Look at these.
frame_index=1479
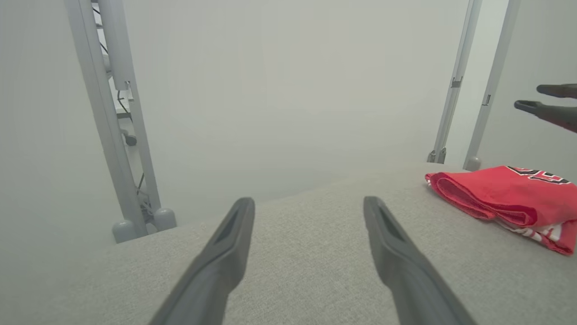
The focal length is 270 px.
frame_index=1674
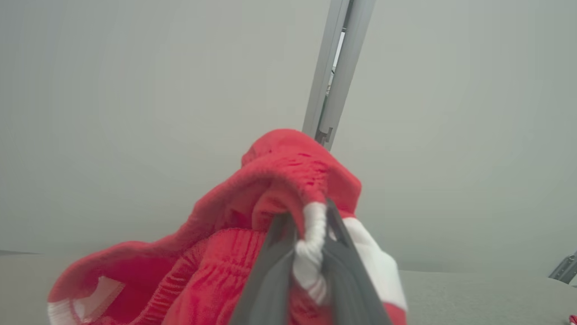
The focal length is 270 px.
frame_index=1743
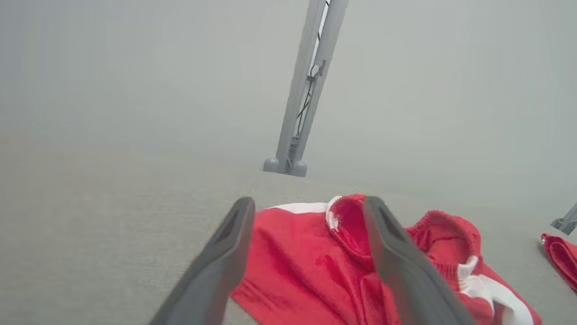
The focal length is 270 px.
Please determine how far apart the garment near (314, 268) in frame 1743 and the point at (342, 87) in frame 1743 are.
In the real scene, the garment near (314, 268) in frame 1743 and the point at (342, 87) in frame 1743 are separated by 51.2 cm, point to point.
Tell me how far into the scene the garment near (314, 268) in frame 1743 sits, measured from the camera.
The garment near (314, 268) in frame 1743 is at a depth of 22.5 cm.
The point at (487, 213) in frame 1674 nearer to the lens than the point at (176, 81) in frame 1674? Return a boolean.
False
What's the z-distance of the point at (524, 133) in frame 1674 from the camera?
The point at (524, 133) in frame 1674 has a depth from the camera of 60.6 cm.
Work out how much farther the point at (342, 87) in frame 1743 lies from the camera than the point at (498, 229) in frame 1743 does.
Subtracting the depth of the point at (498, 229) in frame 1743 from that of the point at (342, 87) in frame 1743 gives 24.0 cm.
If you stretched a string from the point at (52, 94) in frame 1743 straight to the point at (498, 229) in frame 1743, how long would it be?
The distance separating the point at (52, 94) in frame 1743 and the point at (498, 229) in frame 1743 is roughly 92.4 cm.
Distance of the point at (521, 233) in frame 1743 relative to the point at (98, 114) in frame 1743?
From the point at (98, 114) in frame 1743 to the point at (521, 233) in frame 1743 it is 88.9 cm.
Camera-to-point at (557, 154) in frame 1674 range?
Measured from the camera, the point at (557, 154) in frame 1674 is 63.3 cm away.
